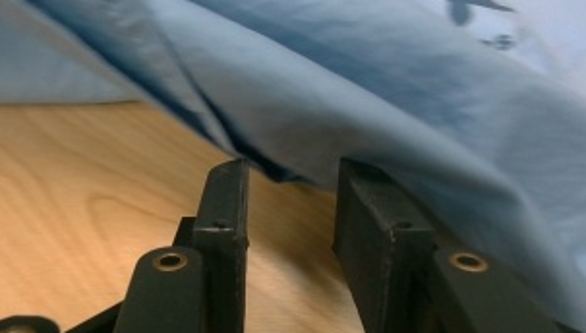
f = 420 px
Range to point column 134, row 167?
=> 13.6 cm
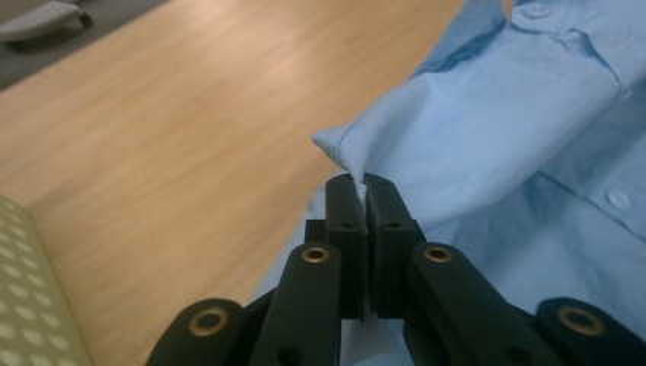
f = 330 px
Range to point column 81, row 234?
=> 22.7 cm
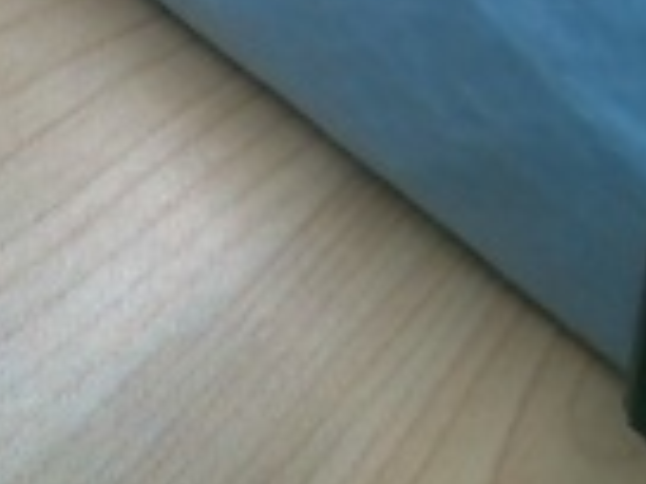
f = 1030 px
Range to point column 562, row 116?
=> 12.9 cm
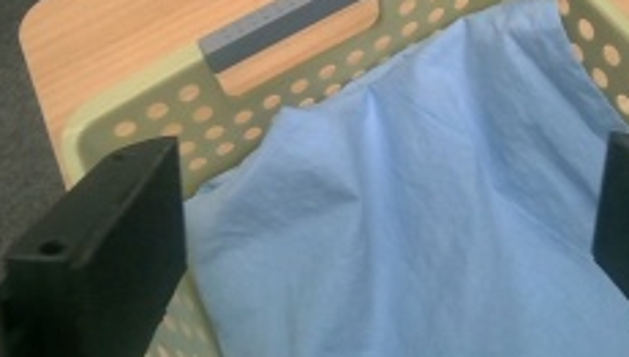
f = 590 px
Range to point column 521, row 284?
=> 23.9 cm
